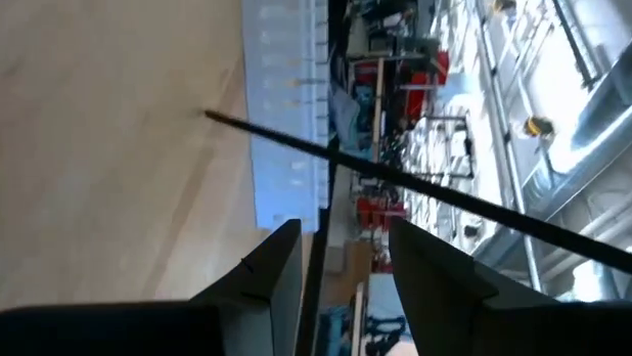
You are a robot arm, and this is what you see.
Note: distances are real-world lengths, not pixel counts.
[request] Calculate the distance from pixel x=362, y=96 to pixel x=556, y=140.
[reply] About 1.92 m, straight-line.
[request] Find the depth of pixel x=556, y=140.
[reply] Pixel x=556, y=140 sits about 3.15 m away.
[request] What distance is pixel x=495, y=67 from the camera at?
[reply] About 3.96 m.
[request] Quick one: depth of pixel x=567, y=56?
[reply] Depth: 3.15 m.
